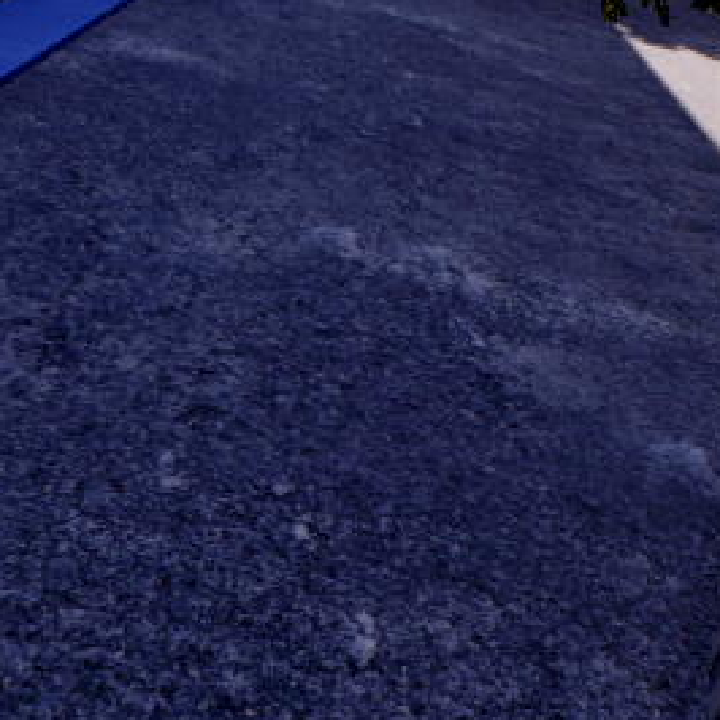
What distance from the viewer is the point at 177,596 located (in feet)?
6.17

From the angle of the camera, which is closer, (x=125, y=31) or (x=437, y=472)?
(x=437, y=472)

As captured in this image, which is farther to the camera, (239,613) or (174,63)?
(174,63)

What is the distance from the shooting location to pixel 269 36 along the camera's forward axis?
6057 mm

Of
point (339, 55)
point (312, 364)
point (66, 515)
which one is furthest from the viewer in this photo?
point (339, 55)

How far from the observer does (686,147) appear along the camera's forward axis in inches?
217

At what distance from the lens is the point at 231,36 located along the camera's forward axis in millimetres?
5882

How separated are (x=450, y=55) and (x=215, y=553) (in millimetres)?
5368

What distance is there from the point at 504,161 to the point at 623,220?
0.80 meters

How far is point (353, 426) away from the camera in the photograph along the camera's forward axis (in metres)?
2.47

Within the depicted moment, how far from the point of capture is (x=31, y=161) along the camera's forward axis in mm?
3701

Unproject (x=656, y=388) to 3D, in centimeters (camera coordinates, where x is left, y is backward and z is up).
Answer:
(-103, -288, -10)

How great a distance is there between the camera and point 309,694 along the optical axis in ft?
5.59

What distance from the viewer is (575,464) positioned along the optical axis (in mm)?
2450

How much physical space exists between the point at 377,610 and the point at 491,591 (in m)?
0.28

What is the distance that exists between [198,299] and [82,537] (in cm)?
113

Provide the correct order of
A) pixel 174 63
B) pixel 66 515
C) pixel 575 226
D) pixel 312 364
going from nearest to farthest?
pixel 66 515
pixel 312 364
pixel 575 226
pixel 174 63

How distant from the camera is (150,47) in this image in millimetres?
5352

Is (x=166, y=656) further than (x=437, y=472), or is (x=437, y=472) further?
(x=437, y=472)

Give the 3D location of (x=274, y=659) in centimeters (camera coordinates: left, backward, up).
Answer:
(16, -177, -61)

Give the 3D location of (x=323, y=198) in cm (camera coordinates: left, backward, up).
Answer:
(13, -384, 68)

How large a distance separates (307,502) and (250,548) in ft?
0.69

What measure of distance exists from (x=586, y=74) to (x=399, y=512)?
5598mm
